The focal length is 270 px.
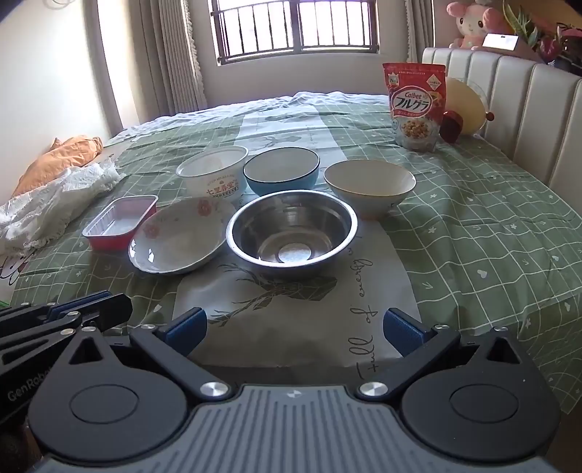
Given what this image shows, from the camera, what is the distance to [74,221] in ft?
1.786

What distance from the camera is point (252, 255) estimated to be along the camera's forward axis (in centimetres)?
37.4

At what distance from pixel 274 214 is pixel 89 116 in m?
1.769

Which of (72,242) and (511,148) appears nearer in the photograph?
(72,242)

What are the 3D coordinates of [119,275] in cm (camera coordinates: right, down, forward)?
(-28.2, 5.0, 37.1)

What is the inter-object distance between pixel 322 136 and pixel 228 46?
1955 millimetres

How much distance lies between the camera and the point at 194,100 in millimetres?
2044

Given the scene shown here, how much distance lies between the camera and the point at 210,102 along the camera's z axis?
215.7cm

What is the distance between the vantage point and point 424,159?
1.959 ft

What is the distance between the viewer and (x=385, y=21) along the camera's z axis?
1577mm

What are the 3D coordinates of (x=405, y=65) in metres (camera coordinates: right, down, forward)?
(0.308, -0.496, 0.583)

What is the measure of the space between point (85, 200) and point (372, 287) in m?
0.723

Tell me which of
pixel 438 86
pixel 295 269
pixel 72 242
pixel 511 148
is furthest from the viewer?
pixel 511 148

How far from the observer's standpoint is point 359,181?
0.473 m

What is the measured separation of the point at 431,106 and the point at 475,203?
311mm

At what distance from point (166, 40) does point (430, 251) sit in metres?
2.590

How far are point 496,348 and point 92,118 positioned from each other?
2.078m

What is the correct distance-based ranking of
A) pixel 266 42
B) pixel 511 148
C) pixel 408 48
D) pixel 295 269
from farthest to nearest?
pixel 266 42, pixel 408 48, pixel 511 148, pixel 295 269

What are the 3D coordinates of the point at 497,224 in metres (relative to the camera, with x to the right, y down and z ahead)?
(0.361, -0.036, 0.382)

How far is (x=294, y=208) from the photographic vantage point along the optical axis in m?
0.413

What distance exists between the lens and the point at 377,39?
173.3 cm

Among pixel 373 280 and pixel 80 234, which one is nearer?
pixel 373 280
